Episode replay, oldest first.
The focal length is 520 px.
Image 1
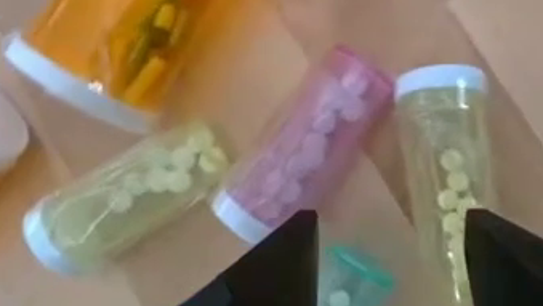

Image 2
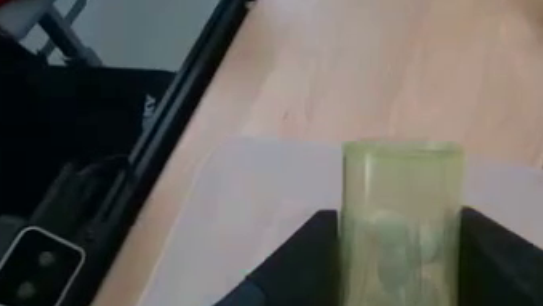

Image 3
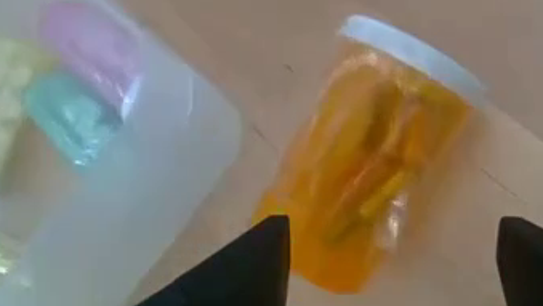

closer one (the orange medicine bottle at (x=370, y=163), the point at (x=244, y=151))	the orange medicine bottle at (x=370, y=163)
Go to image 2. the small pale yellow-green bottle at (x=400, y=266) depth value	8 centimeters
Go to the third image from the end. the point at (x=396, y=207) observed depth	16 centimeters
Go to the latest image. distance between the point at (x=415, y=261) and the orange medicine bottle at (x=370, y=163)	5 centimeters
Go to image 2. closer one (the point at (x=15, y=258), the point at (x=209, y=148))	the point at (x=15, y=258)
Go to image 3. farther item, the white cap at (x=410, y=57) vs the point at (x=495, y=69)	the point at (x=495, y=69)
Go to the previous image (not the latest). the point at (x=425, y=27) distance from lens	31 centimeters
